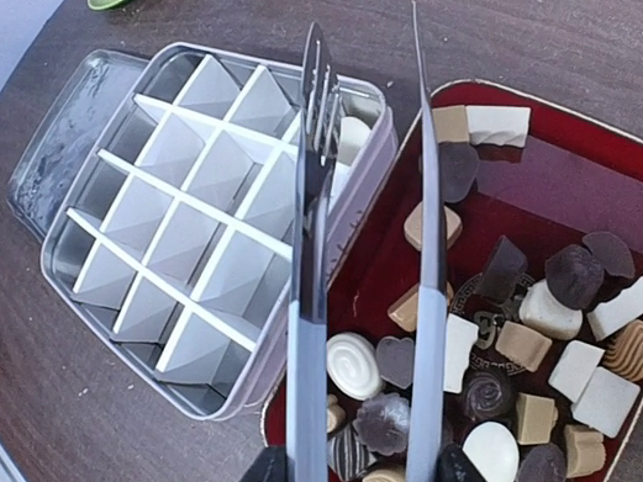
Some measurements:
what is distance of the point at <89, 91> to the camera ~36.9 centimeters
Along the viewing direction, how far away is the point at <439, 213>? ~10.8 centimeters
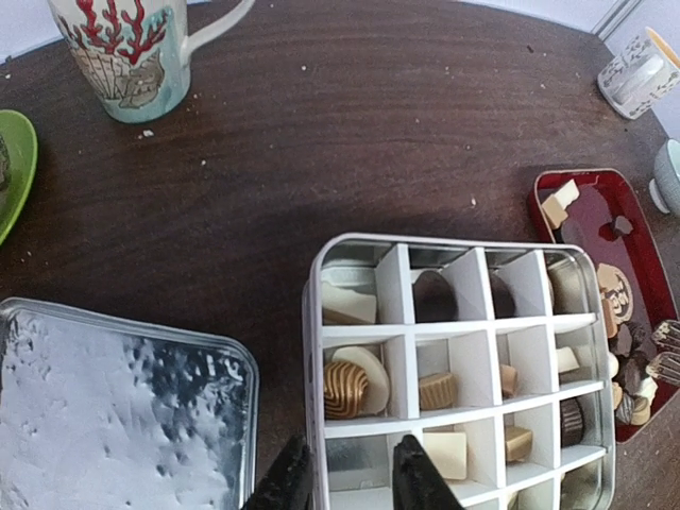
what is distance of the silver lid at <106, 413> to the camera ~16.2 centimeters
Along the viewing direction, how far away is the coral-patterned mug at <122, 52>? ~15.6 centimeters
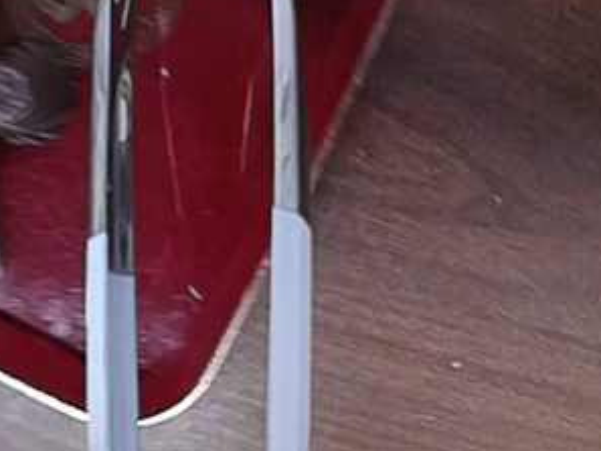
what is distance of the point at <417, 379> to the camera ~22.2 centimeters
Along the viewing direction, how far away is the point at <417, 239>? ~21.3 centimeters
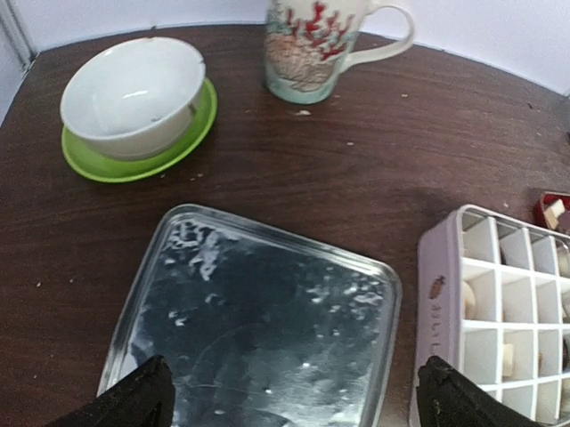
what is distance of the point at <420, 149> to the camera ~29.3 centimeters
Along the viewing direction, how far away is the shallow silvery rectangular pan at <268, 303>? ~20.7 centimeters
